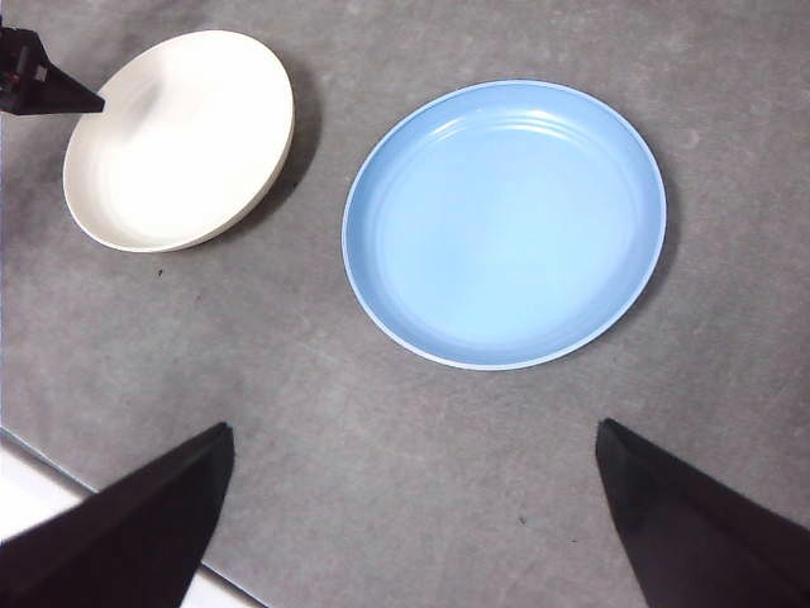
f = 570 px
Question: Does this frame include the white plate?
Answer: yes

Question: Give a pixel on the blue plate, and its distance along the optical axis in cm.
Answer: (x=506, y=222), 38 centimetres

